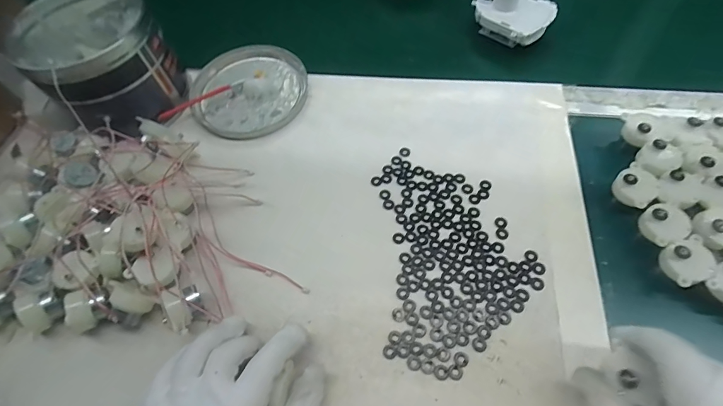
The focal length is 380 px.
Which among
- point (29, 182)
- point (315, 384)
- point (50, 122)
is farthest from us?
point (50, 122)

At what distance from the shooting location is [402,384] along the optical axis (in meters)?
0.28

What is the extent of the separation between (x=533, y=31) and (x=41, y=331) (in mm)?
544

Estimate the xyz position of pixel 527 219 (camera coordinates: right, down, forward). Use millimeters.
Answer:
(147, 15, 336)

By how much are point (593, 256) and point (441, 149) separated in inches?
6.52

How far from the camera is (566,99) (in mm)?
397

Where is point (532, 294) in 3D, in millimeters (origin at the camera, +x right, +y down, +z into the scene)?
(137, 73, 306)

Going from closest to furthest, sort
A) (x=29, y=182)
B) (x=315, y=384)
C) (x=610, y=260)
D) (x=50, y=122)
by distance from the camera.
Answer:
(x=315, y=384)
(x=610, y=260)
(x=29, y=182)
(x=50, y=122)

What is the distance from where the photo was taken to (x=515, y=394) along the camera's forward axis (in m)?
0.27

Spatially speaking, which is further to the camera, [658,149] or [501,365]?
[658,149]

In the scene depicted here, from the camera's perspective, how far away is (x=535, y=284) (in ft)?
1.01

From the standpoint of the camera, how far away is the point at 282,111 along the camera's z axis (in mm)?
421

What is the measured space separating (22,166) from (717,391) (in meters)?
0.55

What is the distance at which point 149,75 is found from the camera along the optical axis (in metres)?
0.38

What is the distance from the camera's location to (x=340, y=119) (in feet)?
1.35

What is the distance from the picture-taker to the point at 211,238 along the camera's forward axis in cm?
34.6

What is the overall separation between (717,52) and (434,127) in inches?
28.35

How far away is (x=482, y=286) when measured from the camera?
31.1 centimetres

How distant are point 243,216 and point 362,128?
15.2cm

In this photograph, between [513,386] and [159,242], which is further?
[159,242]

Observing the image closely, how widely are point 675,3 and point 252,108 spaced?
834 millimetres

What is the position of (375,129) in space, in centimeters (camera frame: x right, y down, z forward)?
(1.5, -7.8, 40.4)
